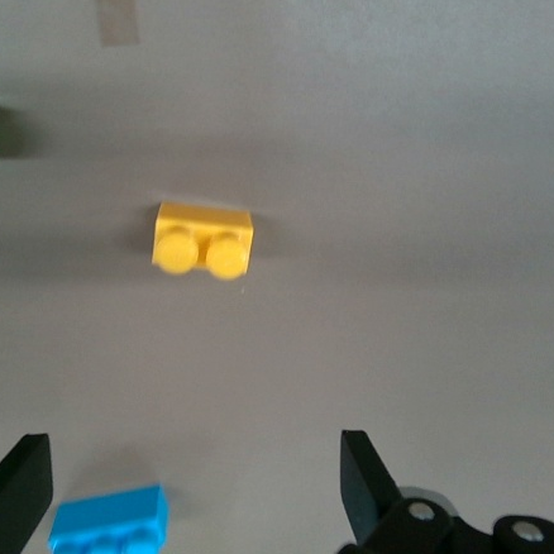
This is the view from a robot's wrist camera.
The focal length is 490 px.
How far up or down in the gripper frame must the TCP shift to be aligned with the block located at x=195, y=237, in cm? A rough figure will do. Just the number. Positive means down. -6
